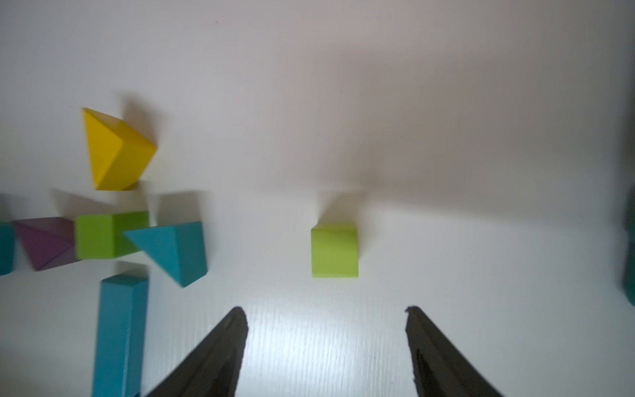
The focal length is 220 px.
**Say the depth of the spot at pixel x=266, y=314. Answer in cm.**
18 centimetres.

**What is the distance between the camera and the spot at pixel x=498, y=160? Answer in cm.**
16 centimetres.

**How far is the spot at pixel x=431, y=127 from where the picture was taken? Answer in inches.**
7 inches.

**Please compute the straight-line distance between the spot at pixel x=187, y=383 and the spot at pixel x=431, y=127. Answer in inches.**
7 inches.

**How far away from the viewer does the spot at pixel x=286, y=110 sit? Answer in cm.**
17 centimetres.

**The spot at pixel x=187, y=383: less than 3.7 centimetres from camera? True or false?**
False.

